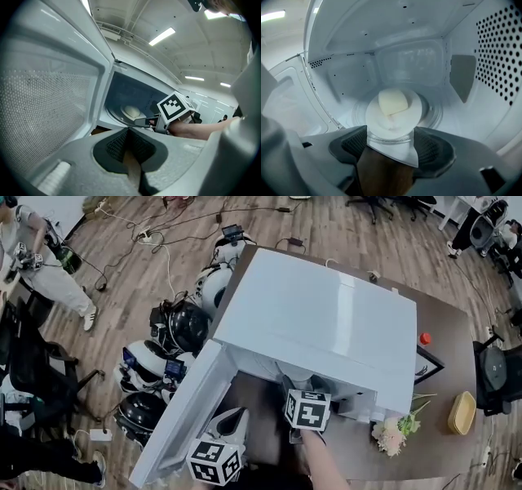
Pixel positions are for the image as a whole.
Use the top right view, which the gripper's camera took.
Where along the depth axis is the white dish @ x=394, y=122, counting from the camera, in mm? 125mm
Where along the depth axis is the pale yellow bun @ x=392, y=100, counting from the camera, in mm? 138mm
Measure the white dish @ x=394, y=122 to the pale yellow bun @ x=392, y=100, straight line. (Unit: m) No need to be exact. 0.04m
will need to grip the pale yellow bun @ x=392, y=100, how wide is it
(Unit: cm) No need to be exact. 6cm
